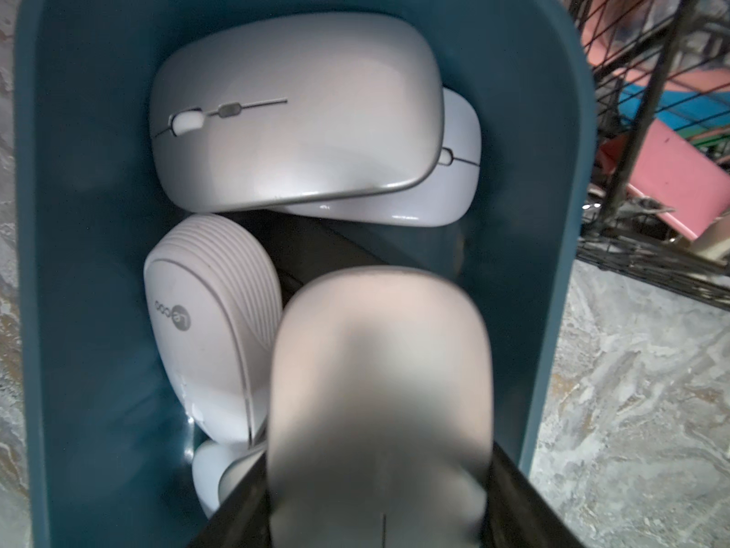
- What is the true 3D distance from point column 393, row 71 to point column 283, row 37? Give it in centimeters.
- 3.8 cm
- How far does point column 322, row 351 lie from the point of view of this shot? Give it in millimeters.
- It's 72 mm away.
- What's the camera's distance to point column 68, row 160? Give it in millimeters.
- Estimated at 92 mm.
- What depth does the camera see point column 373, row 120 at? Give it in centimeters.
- I'd estimate 10.5 cm.
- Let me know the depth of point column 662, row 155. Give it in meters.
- It's about 0.119 m away.
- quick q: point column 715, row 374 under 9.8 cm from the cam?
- no
